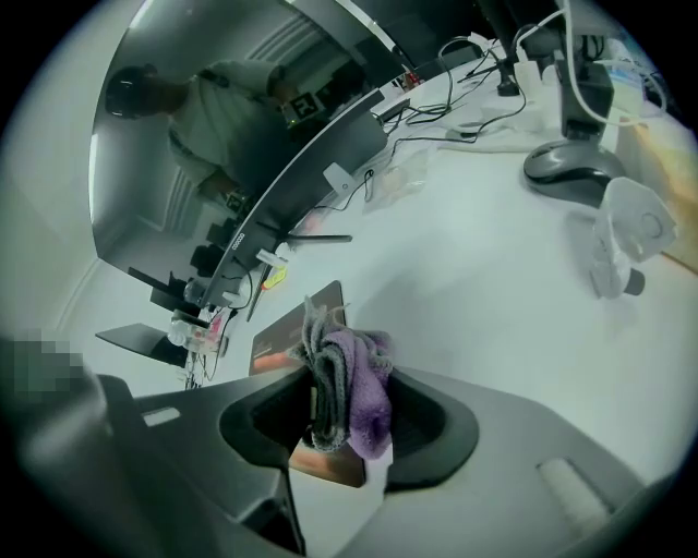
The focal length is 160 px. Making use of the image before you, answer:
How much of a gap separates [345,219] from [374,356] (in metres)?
0.217

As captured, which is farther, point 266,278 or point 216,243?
point 266,278

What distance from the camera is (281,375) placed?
0.081 m

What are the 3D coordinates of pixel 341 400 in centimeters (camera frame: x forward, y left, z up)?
(8.1, 0.4, -6.7)

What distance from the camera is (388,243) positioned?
0.169 metres

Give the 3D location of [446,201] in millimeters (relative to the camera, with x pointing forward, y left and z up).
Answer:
(139, -97, 80)

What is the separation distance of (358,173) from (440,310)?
0.309 meters

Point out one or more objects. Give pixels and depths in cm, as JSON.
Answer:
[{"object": "cloth", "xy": [365, 387], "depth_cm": 8.4}]

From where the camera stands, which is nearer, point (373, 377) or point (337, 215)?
point (373, 377)

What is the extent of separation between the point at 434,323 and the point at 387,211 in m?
0.145

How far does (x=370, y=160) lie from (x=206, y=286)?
47.7cm

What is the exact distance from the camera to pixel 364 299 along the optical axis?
15.8cm

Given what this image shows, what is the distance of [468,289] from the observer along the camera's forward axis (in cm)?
9.9

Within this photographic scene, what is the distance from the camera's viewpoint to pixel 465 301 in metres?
0.098

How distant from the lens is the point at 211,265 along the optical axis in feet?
0.965

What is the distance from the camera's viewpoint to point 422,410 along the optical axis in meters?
0.060

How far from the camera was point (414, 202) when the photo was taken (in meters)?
0.168

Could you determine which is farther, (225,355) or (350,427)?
(225,355)
